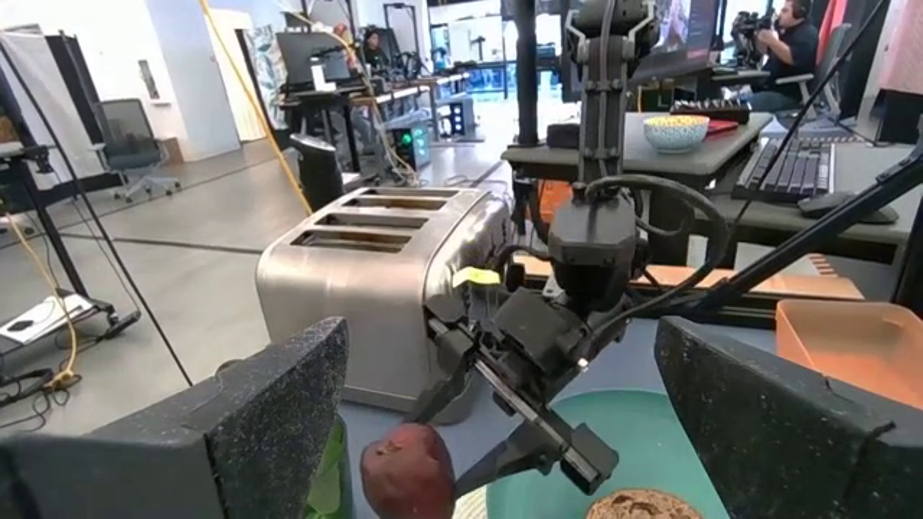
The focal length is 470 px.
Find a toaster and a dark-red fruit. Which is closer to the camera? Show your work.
Toaster: at (377, 251), depth ≈ 48.8 cm
Dark-red fruit: at (408, 475), depth ≈ 29.9 cm
Comparison: 29.9 < 48.8
Closer: dark-red fruit
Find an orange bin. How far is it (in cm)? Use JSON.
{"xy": [854, 340], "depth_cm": 51.4}
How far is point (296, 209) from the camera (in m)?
4.23
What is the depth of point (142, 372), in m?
2.21
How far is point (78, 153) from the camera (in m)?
4.94
